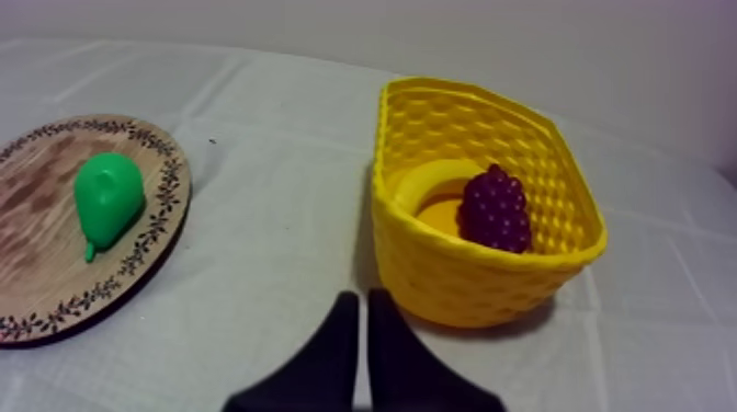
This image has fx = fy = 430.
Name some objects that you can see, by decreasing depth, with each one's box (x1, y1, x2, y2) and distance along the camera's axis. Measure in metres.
yellow banana: [394, 159, 484, 215]; 0.391 m
purple grape bunch: [458, 163, 532, 253]; 0.364 m
green pear: [75, 152, 145, 262]; 0.291 m
yellow basket: [372, 78, 606, 328]; 0.265 m
round wooden plate: [0, 115, 191, 345]; 0.258 m

